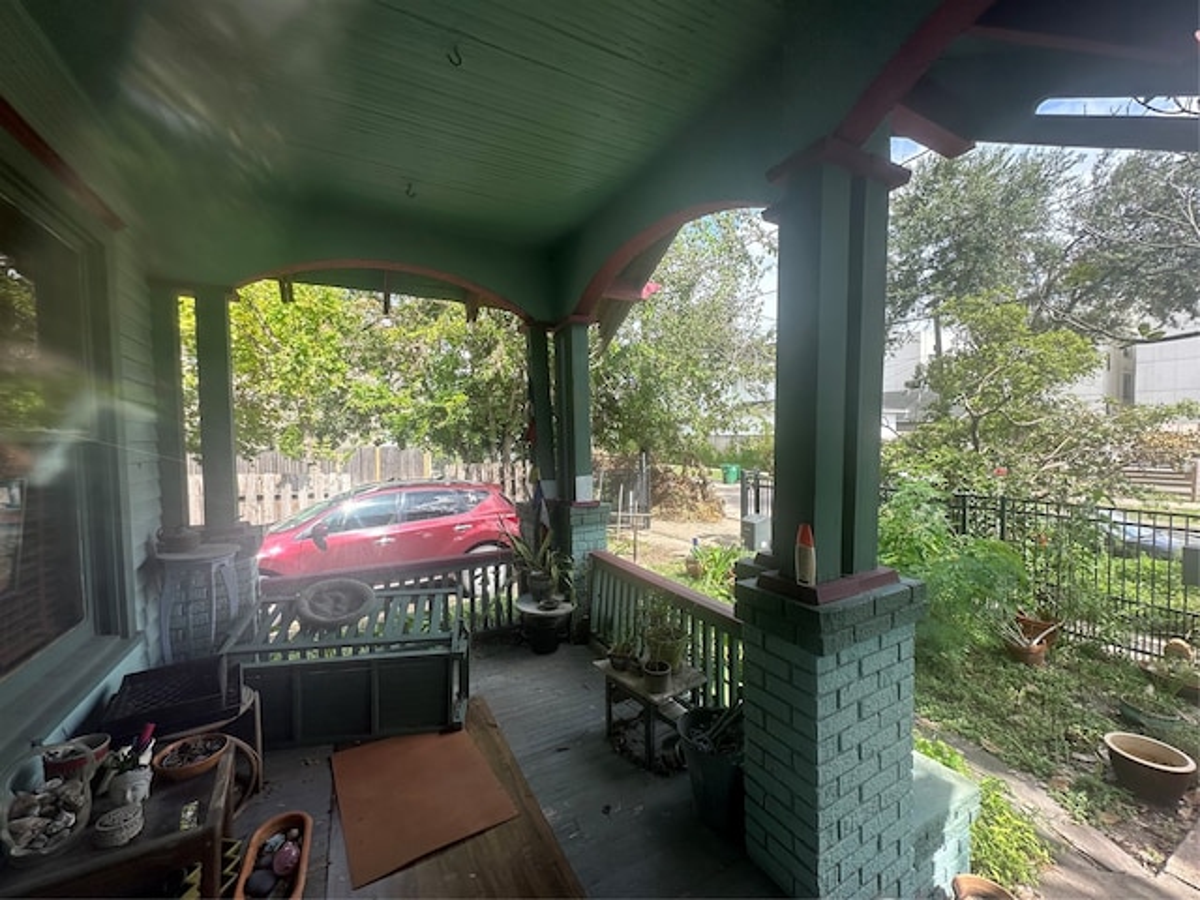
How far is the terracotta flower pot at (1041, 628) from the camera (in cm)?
424.2
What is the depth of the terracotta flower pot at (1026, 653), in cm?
406.4
